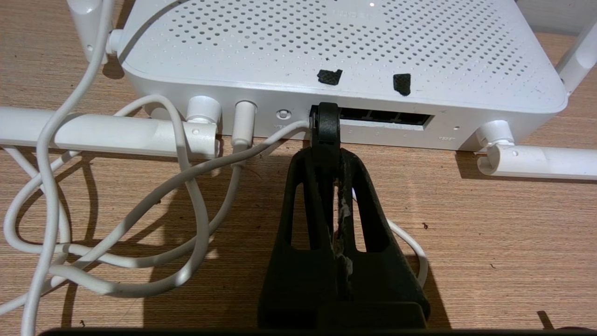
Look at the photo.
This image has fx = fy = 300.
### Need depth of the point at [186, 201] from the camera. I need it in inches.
Around 4.9 in.

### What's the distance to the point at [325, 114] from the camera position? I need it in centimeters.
Its depth is about 11.9 cm.

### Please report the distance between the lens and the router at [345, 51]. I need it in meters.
It's roughly 0.128 m from the lens.

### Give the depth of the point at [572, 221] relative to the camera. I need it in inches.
The camera is 5.6 in from the point at [572, 221].

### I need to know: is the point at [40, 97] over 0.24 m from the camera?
No.

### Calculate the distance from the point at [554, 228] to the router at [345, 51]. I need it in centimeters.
I'd say 12.6 cm.

